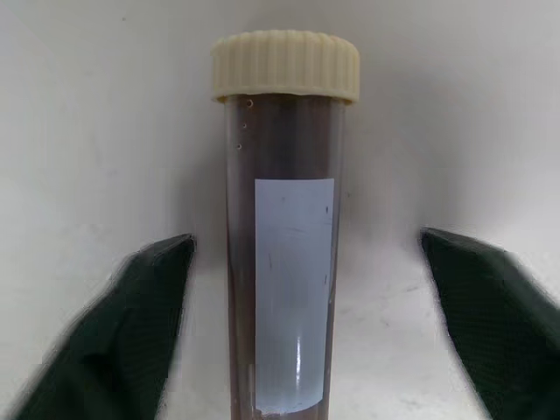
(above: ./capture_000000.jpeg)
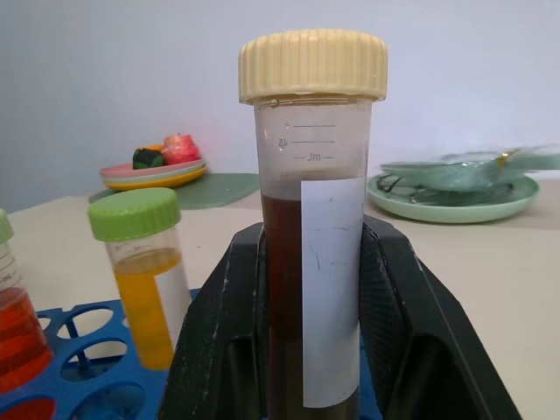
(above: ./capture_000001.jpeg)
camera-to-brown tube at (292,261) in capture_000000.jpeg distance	7.7 cm.
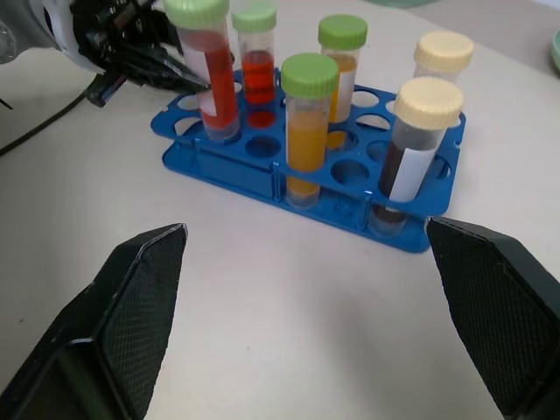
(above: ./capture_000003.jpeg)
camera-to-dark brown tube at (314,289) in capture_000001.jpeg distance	7.7 cm.
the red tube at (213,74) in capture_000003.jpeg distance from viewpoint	23.6 cm.
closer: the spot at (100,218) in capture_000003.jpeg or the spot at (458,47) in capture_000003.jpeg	The spot at (458,47) in capture_000003.jpeg.
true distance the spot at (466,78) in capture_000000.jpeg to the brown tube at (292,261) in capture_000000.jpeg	6.7 cm.
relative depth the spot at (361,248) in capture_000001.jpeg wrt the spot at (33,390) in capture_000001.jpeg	-5.2 cm.
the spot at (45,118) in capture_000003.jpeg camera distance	37.3 cm.
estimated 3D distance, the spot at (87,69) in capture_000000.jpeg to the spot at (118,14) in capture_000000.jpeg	1.7 cm.
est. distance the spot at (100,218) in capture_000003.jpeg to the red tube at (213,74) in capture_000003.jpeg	14.9 cm.
